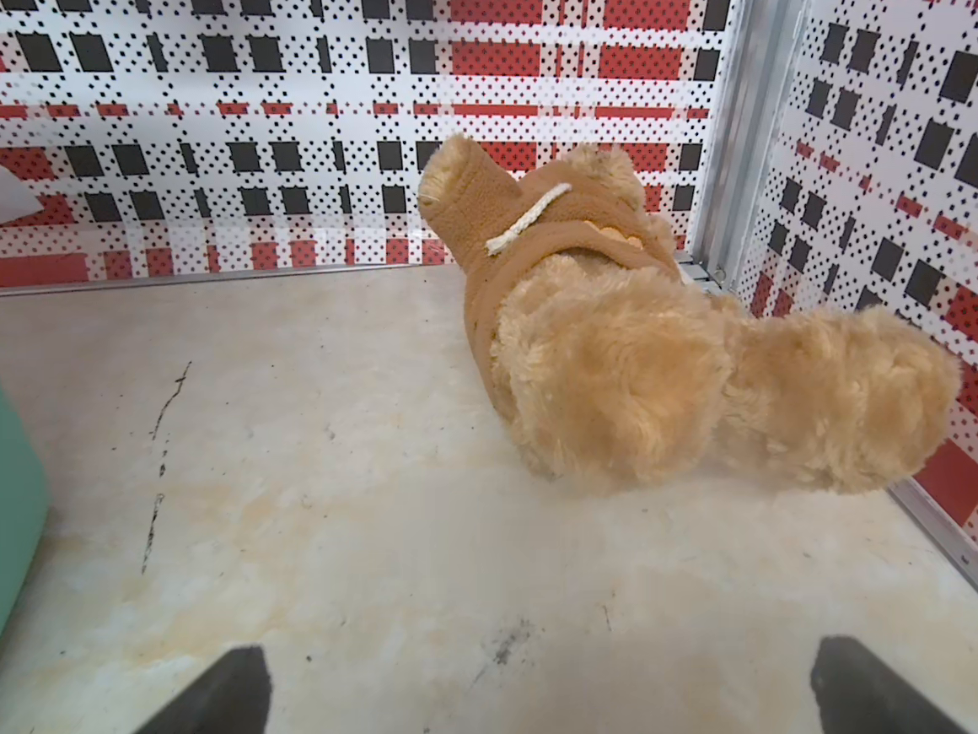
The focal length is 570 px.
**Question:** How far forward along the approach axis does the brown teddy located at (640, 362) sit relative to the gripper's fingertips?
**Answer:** 8.3 cm.

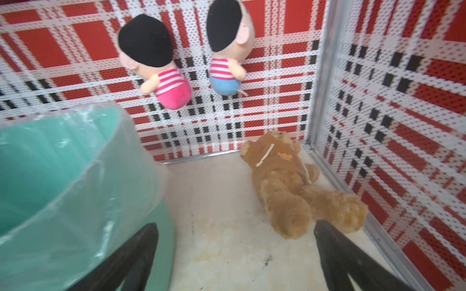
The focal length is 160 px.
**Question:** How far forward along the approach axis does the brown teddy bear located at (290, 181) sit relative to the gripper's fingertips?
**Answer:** 20.6 cm.

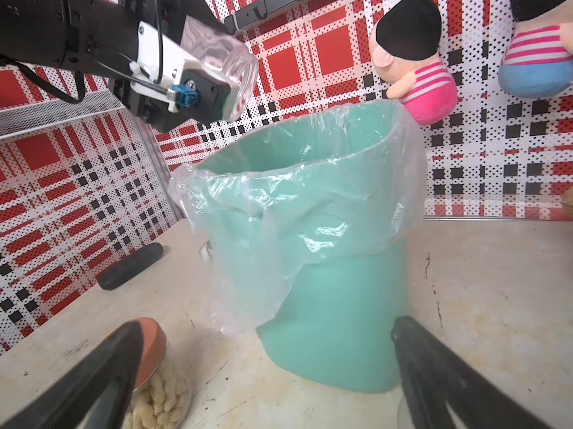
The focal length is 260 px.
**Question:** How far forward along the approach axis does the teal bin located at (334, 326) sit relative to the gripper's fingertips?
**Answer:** 10.5 cm.

